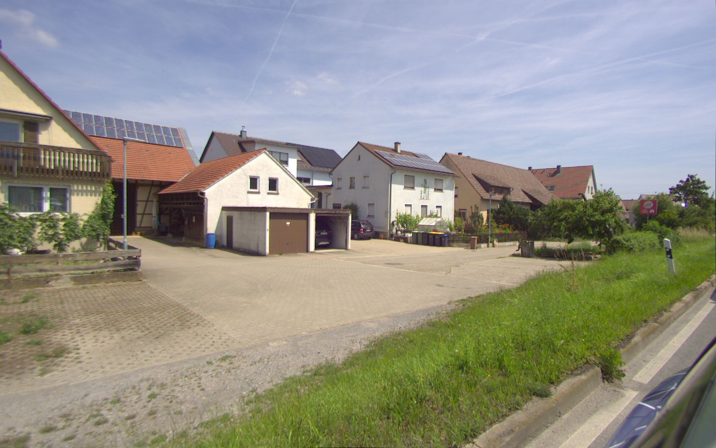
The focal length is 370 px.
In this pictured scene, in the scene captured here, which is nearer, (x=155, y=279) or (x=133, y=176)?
(x=155, y=279)

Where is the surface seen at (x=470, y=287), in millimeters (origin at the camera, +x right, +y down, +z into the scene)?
(3513, 1945, 11060)

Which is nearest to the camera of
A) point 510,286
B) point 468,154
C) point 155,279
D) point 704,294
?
point 704,294

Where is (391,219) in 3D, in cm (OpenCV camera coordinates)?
(356, -3, 3458)

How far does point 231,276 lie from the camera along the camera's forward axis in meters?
12.5

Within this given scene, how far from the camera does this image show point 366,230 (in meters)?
33.7

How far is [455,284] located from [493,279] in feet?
7.02

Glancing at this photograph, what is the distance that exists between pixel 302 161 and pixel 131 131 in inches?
676

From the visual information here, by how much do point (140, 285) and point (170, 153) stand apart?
27.9 metres

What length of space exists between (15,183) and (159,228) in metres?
17.3

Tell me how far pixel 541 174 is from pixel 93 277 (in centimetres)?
7934

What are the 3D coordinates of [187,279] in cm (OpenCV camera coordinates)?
(-527, 181, 1176)

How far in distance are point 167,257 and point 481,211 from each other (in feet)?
120

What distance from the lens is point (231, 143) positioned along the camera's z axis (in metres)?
39.5

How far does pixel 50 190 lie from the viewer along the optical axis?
15.7m

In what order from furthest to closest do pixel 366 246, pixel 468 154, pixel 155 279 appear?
pixel 468 154, pixel 366 246, pixel 155 279

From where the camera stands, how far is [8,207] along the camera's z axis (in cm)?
1393

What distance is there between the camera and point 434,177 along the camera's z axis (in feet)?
127

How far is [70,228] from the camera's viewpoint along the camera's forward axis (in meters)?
15.1

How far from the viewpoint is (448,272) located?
48.7 feet

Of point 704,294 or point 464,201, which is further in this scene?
point 464,201

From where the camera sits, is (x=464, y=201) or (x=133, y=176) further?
(x=464, y=201)

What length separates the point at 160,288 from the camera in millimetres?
10089
